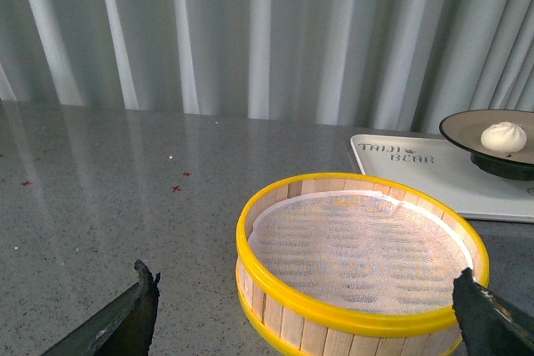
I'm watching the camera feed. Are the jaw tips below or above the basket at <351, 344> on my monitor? Above
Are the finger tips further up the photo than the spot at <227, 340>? Yes
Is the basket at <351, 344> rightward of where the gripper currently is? Yes
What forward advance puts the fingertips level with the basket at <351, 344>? 3.5 inches
